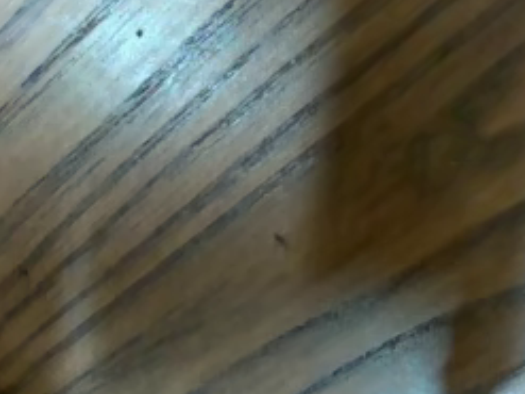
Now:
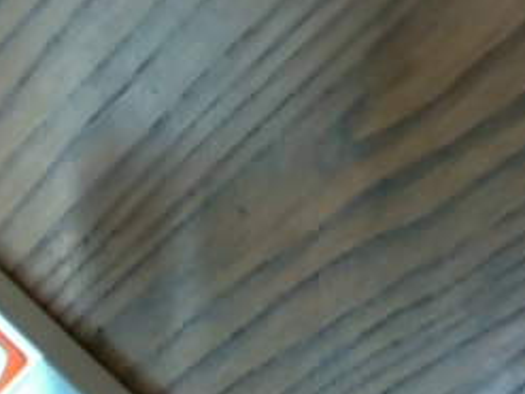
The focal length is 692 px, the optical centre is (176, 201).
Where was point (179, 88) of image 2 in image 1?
[184, 28]
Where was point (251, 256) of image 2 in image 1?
[290, 310]
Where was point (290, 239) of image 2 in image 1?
[355, 288]
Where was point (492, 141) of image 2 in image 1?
out of view
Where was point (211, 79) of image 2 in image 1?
[241, 16]
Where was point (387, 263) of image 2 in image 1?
[512, 334]
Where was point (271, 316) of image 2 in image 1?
out of view
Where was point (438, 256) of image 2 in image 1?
out of view
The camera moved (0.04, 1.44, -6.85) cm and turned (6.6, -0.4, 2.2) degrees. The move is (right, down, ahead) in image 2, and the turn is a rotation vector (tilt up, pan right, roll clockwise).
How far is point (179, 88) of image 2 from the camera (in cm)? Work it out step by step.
Match in image 1: (184, 28)
Lens distortion: small
Corrected for the turn = (184, 28) rotated by (-6.6, 0.4, -2.2) degrees = (184, 110)
Disparity in y = 110 - 88 = 22 px
Pixels from centre = 110 - 201 = -91 px
Depth = (focal length · move down - pixels from centre · move ahead) / disparity = (692 · 1.44 - (-91) · (-6.85)) / 22 = (996.48 - 623.35) / 22 = 373.13 / 22 = 17.0 cm
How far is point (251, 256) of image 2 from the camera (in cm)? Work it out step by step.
Match in image 1: (290, 310)
Lens distortion: small
Corrected for the turn = (290, 310) rotated by (-6.6, 0.4, -2.2) degrees = (304, 389)
Disparity in y = 389 - 256 = 133 px
Pixels from centre = 389 - 201 = 188 px
Depth = (focal length · move down - pixels from centre · move ahead) / disparity = (692 · 1.44 - 188 · (-6.85)) / 133 = (996.48 - (-1287.8)) / 133 = 2284.28 / 133 = 17.2 cm
